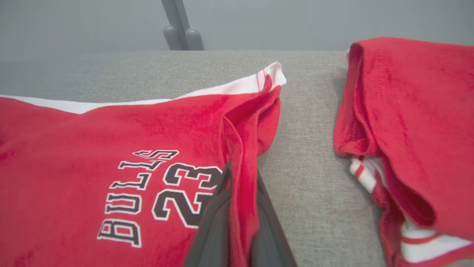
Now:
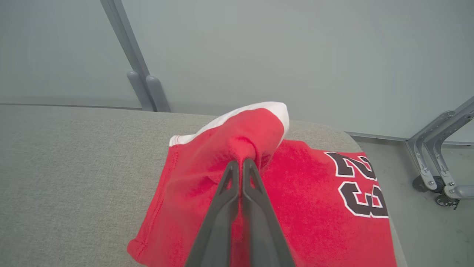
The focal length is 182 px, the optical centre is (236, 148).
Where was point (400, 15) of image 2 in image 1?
out of view
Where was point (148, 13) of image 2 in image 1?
out of view
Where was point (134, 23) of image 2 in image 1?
out of view
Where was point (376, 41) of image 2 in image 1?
out of view
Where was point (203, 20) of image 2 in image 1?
out of view
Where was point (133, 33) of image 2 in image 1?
out of view
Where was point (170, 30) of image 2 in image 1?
out of view
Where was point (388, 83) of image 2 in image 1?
out of view
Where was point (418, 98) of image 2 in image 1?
out of view
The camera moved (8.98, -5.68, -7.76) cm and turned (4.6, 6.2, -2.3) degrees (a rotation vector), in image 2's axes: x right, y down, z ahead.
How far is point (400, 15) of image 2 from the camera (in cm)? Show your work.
Same point in image 1: out of view, so can't triangulate
Depth ≈ 36.6 cm
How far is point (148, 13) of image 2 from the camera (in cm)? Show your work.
Same point in image 1: out of view, so can't triangulate
Depth ≈ 41.6 cm
